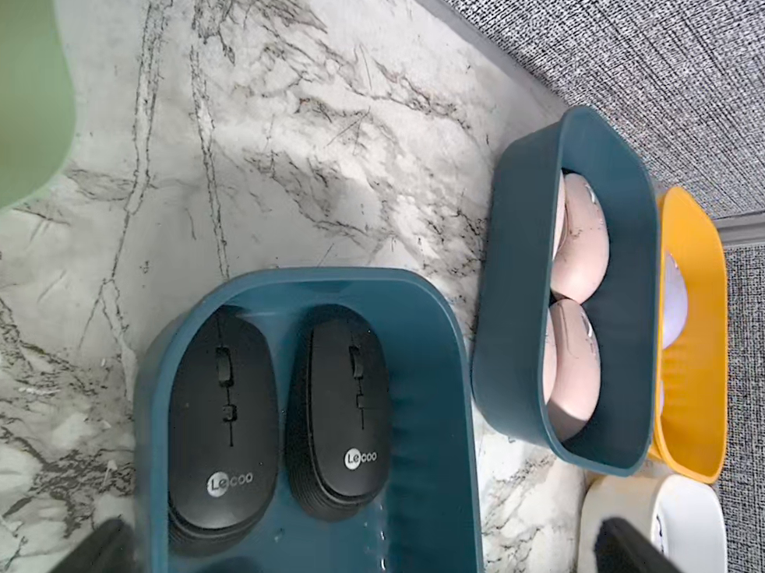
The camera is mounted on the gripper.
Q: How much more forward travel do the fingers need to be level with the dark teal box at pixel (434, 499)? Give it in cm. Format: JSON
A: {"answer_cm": 12.6}
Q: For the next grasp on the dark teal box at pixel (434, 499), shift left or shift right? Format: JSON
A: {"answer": "right"}
